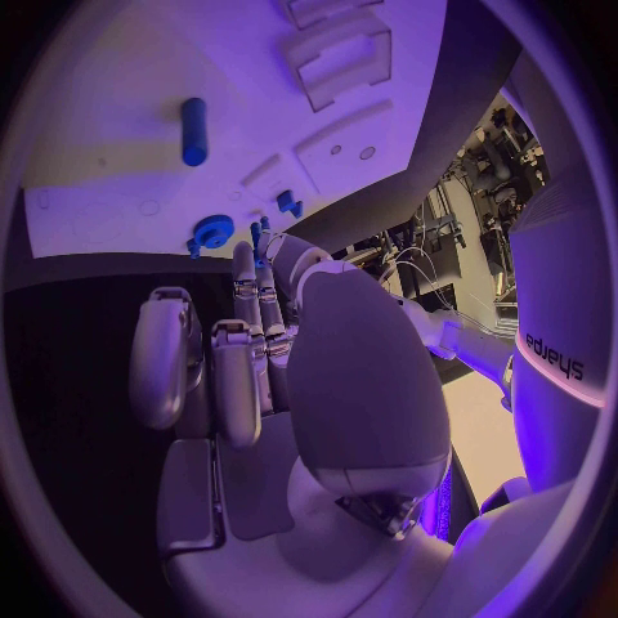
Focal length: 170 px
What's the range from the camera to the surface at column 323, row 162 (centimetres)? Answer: 18.1 cm
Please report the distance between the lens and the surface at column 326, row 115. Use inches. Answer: 4.8 in
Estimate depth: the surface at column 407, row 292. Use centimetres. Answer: 134.6 cm
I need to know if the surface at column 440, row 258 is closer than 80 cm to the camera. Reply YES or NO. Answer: NO
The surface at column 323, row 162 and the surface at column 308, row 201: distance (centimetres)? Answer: 8.1 cm
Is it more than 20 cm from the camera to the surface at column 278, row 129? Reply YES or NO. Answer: NO
